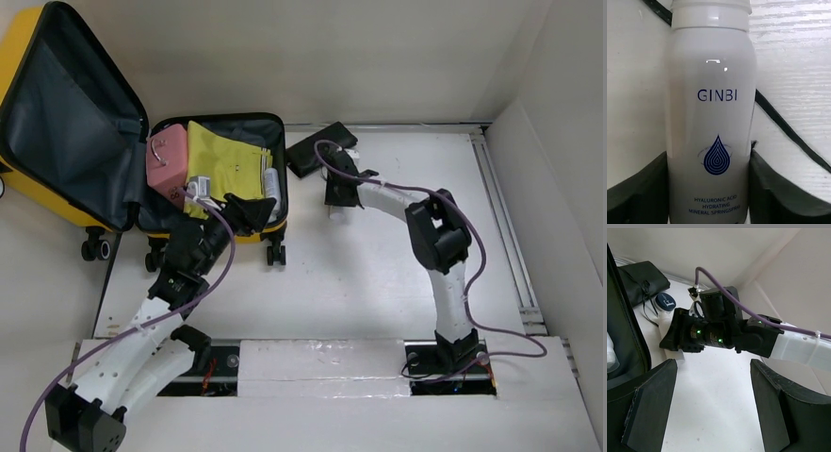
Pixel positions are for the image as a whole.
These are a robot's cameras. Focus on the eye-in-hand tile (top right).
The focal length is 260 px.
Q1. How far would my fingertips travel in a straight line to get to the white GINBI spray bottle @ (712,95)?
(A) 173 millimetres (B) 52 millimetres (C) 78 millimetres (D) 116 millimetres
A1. B

